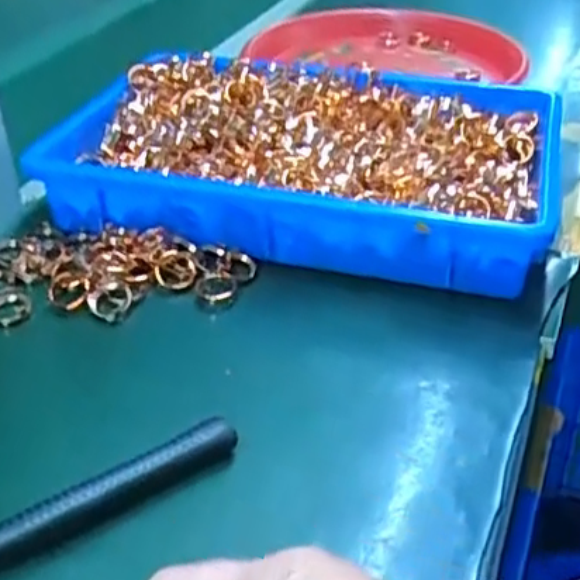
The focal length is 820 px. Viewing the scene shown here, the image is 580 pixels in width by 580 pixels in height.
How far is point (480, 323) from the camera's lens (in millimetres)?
523

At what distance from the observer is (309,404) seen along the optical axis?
0.46 meters

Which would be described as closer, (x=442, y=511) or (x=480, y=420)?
(x=442, y=511)

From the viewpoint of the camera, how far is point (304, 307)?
0.53 meters

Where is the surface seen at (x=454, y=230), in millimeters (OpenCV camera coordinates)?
(101, -37, 505)

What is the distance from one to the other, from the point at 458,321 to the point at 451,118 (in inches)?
8.28

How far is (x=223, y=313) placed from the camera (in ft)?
1.75

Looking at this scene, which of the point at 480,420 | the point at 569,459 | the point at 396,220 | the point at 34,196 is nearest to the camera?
the point at 480,420

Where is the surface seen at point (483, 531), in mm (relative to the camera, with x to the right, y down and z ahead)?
(94, 117, 396)

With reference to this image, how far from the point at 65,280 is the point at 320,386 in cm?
18.2

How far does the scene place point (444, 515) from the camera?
0.40 meters

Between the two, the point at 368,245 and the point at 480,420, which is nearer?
the point at 480,420

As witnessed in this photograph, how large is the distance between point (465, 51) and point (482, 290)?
442 mm

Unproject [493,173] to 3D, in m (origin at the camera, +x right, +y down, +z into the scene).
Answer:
(0.151, -0.086, 0.607)

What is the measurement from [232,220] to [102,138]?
0.509ft

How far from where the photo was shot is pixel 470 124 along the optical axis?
2.169 feet

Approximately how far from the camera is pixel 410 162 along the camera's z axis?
616 mm

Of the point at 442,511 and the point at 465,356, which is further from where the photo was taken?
the point at 465,356

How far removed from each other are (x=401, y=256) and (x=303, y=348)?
90 millimetres

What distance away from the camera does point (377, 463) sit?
0.43 metres

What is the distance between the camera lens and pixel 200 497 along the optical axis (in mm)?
417

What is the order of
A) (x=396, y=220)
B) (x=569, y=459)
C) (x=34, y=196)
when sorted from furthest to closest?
1. (x=569, y=459)
2. (x=34, y=196)
3. (x=396, y=220)

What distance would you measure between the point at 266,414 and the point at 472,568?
14.0 centimetres
